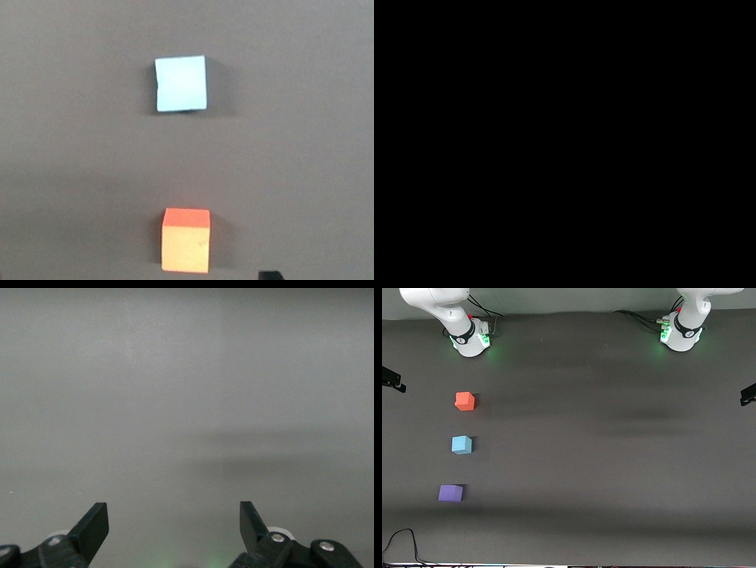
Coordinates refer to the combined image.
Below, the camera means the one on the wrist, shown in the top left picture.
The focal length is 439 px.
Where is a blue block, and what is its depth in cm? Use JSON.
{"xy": [181, 83], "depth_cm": 52.3}
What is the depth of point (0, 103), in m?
0.612
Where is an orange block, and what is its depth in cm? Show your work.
Pixel: (188, 241)
Edge pixels: (185, 208), (185, 272)
Size in the image = 272 - 208 = 64 px
Physical size: about 8.5 cm
Depth = focal length * physical size / size in the image = 439 * 8.5 / 64 = 58.3 cm
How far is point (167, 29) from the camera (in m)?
0.565
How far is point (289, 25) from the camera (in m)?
0.547
